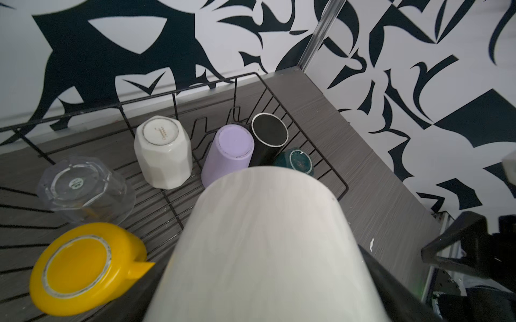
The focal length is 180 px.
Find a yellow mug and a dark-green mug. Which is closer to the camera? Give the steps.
Yellow mug: pixel (78, 268), depth ≈ 17.3 cm
Dark-green mug: pixel (298, 161), depth ≈ 32.0 cm
Depths: 17.3 < 32.0
Closer to the camera: yellow mug
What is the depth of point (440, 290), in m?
0.448
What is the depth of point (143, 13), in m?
0.311
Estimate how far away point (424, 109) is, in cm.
57.4
